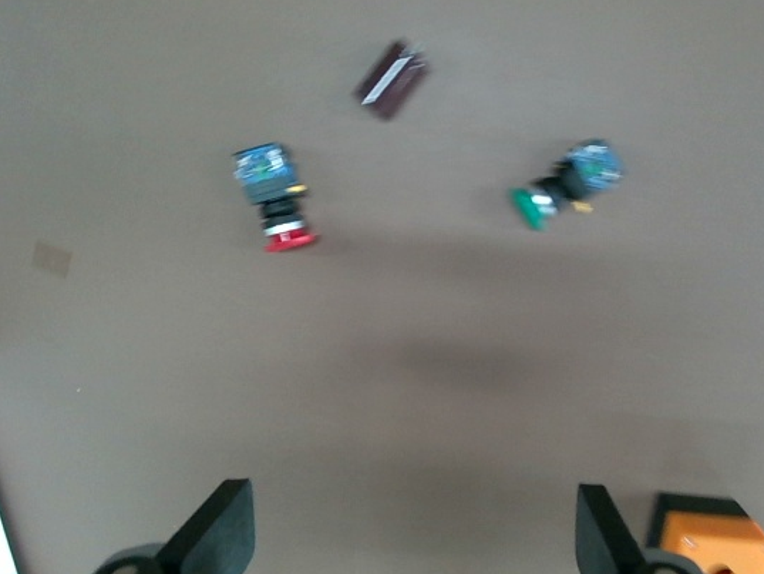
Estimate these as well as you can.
Q1. What width must the gripper clear to close on the dark maroon block?
A1. 3.2 cm

Q2. Need depth of the dark maroon block from the camera.
A2. 39.7 cm

Q3. In the real world, how long is the dark maroon block?
A3. 5.4 cm

